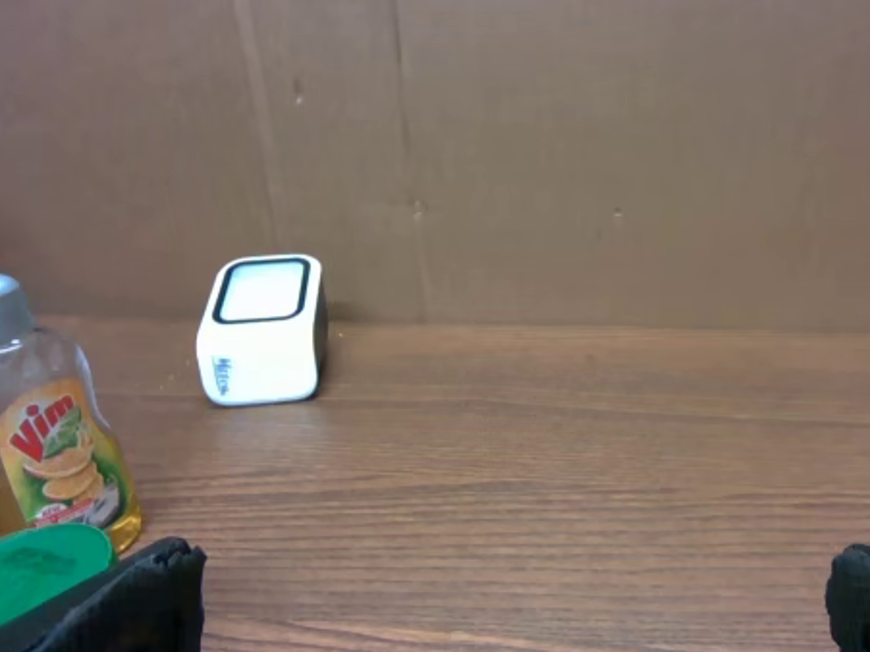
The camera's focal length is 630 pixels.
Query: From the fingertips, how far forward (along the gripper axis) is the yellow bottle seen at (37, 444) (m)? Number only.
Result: 0.184
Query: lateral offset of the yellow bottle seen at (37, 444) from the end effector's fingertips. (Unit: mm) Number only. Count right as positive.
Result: -245
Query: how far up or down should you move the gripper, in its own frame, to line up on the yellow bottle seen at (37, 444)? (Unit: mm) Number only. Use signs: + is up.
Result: -101
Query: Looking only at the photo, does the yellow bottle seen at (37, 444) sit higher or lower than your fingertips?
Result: higher
